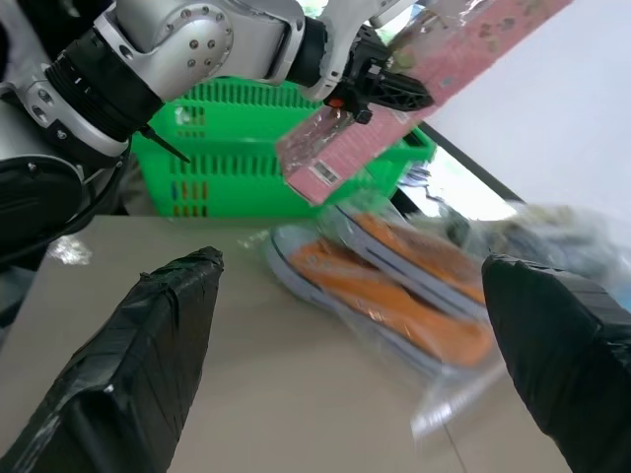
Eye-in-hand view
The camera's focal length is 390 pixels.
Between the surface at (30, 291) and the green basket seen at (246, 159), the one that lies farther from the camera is the green basket seen at (246, 159).
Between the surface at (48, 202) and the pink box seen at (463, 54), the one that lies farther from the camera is the pink box seen at (463, 54).
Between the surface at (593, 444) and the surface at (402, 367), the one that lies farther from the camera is the surface at (402, 367).
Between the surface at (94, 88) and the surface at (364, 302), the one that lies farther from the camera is the surface at (364, 302).
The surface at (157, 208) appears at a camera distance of 48.1 centimeters.
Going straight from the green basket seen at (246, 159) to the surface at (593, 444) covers 43.8 centimeters.
